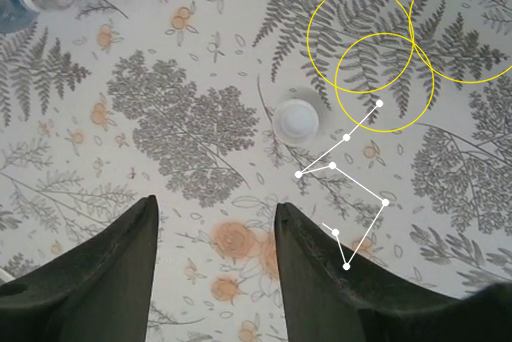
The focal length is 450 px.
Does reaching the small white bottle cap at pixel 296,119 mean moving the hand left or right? Right.
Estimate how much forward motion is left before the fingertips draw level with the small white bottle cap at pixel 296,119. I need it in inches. Roughly 5.2 inches.
